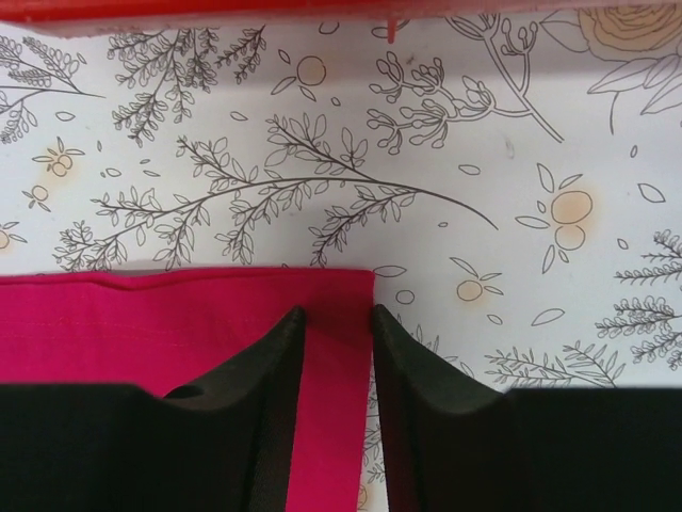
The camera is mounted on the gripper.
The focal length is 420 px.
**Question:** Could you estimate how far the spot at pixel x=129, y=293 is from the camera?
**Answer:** 156 millimeters

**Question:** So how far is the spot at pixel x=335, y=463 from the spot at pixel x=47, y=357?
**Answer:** 123 millimeters

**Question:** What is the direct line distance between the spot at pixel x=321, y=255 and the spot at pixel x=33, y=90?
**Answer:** 112 millimeters

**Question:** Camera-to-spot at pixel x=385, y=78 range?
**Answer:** 129 millimeters

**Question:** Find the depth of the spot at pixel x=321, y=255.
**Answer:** 148 millimeters

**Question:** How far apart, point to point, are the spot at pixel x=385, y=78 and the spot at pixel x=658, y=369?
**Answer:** 140 millimeters

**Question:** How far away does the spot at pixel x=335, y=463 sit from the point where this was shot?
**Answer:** 168 millimeters

